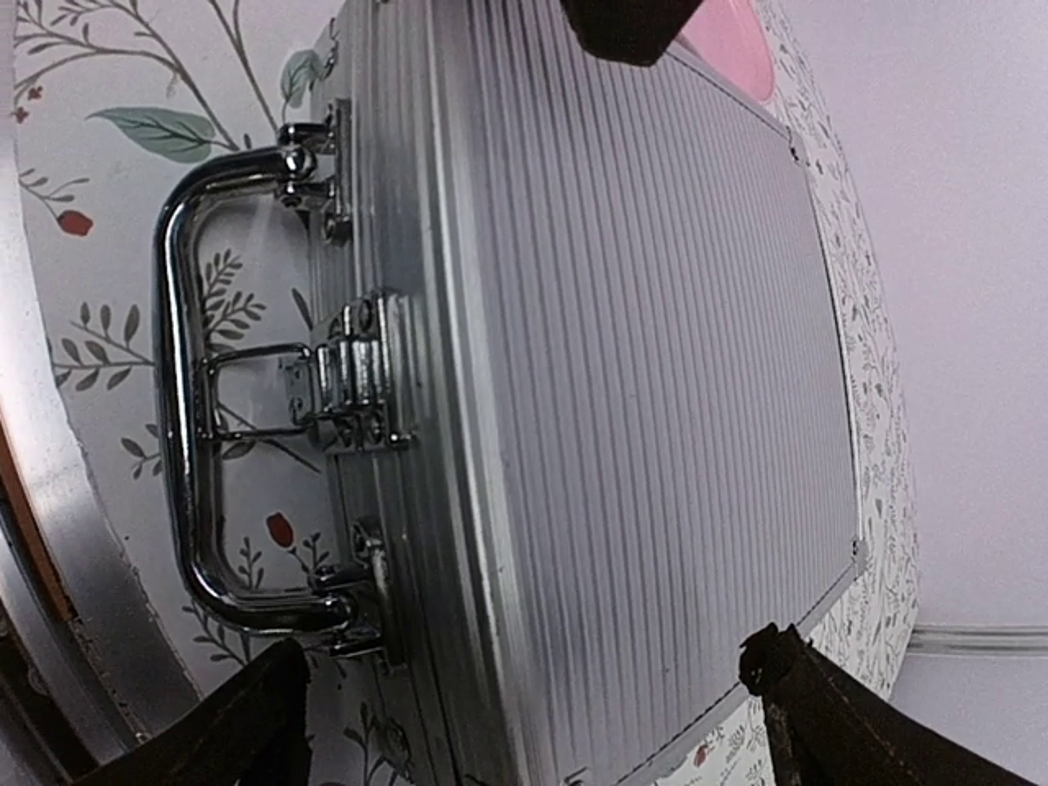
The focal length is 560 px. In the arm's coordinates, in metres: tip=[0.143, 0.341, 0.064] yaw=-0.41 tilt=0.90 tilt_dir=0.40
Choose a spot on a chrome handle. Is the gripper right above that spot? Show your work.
Chrome handle: pixel (271, 171)
Going straight down, the gripper lands at: (534, 675)
Offset right in the picture ≈ -0.043 m
Offset up in the picture ≈ 0.101 m
Picture right, in the arm's axes = (cos(yaw), sin(yaw)) = (cos(-0.41), sin(-0.41)) = (0.917, -0.399)
Picture up, in the arm's axes = (-sin(yaw), cos(yaw)) = (0.399, 0.917)
Move = offset right · picture right + offset up · picture up = -0.043 · (0.917, -0.399) + 0.101 · (0.399, 0.917) = (0.001, 0.110) m
New position = tip + move = (0.143, 0.341) + (0.001, 0.110) = (0.144, 0.451) m
Length of the move = √(0.001² + 0.110²) = 0.110 m
Lined up (within 0.02 m)? 0.110 ≥ 0.02, so no
